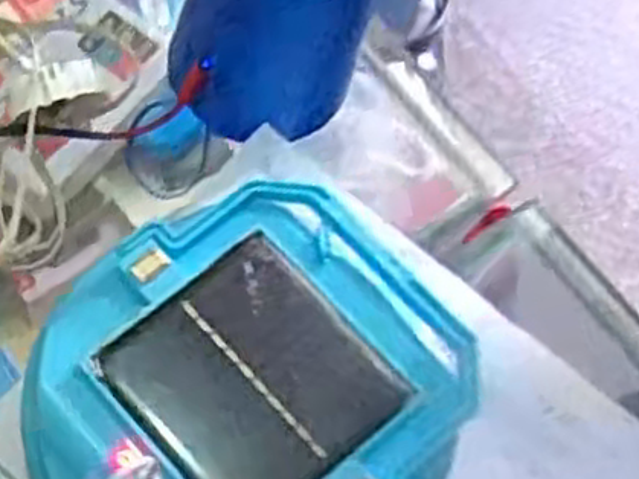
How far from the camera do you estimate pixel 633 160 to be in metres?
1.611

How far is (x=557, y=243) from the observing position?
57.1 cm

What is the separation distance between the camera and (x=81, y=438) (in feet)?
1.327

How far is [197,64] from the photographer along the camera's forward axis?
1.702 feet

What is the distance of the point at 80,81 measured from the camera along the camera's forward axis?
50.8 centimetres

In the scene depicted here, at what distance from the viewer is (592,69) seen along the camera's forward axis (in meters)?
1.664

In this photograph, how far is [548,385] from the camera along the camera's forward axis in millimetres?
531
